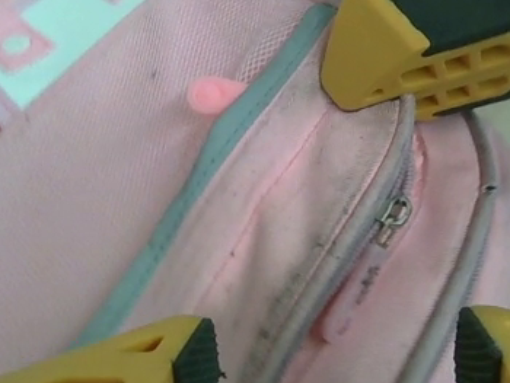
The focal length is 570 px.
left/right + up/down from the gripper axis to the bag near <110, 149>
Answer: Left 87 millimetres, down 30 millimetres
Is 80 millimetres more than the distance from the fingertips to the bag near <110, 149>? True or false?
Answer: False
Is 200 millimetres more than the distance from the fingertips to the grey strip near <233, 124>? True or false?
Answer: True
